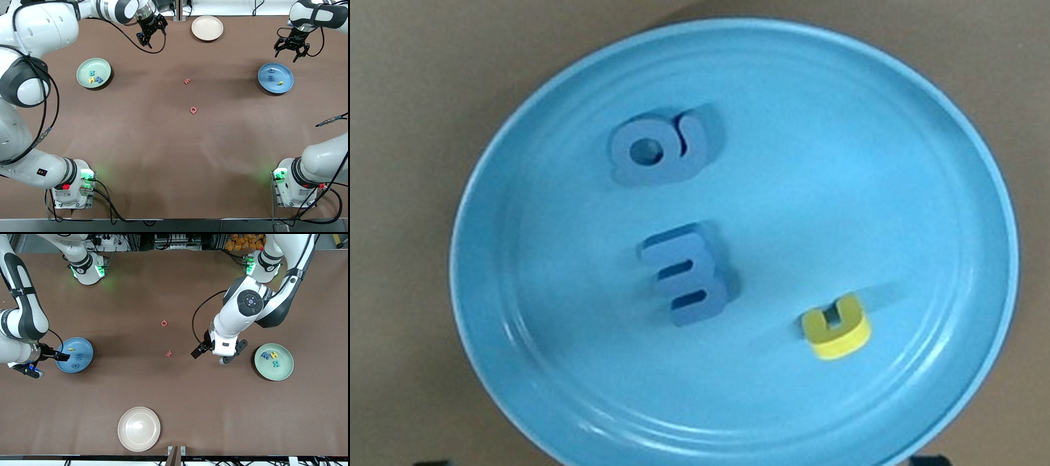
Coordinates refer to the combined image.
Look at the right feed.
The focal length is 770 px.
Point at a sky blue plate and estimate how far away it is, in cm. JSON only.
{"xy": [555, 387], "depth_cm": 29.8}
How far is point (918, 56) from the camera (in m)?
0.261
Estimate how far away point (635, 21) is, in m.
0.254
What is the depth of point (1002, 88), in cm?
26.6
